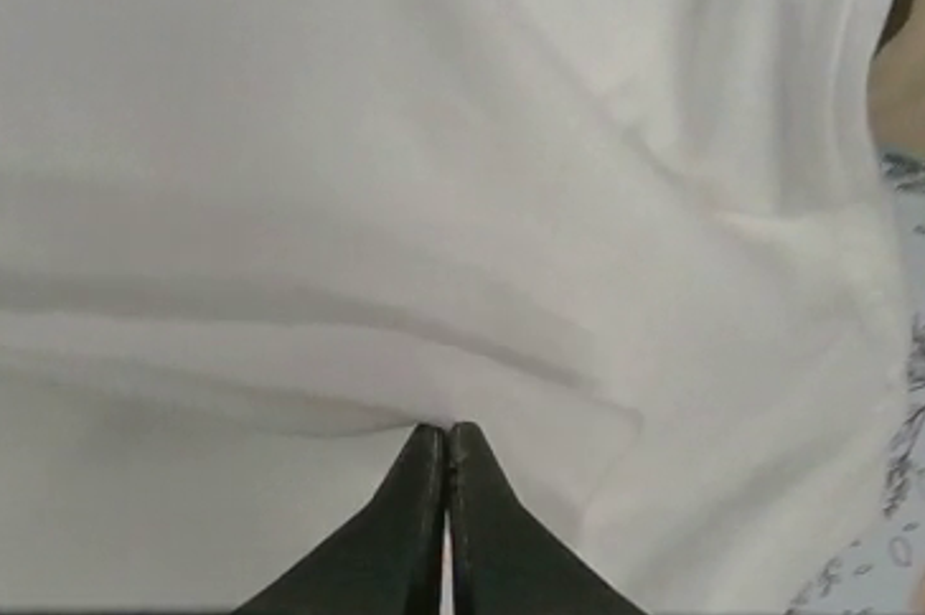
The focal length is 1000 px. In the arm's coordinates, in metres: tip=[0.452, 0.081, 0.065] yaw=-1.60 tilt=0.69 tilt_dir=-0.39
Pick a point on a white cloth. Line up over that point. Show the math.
White cloth: at (280, 29)
Spot straight below the gripper: (380, 360)
Error right in the picture ~ -0.017 m
Error up in the picture ~ 0.062 m
Picture right, in the arm's axes = (cos(yaw), sin(yaw)) = (cos(-1.60), sin(-1.60)) = (-0.029, -1.000)
Picture up, in the arm's axes = (-sin(yaw), cos(yaw)) = (1.000, -0.029)
Move = error right * picture right + error up * picture up = -0.017 * (-0.029, -1.000) + 0.062 * (1.000, -0.029) = (0.062, 0.015) m
New position = tip + move = (0.452, 0.081) + (0.062, 0.015) = (0.514, 0.096) m
Length of the move = sqrt(0.062**2 + 0.015**2) = 0.064 m
Lined up before moving (within 0.02 m)? 0.064 >= 0.02, so no
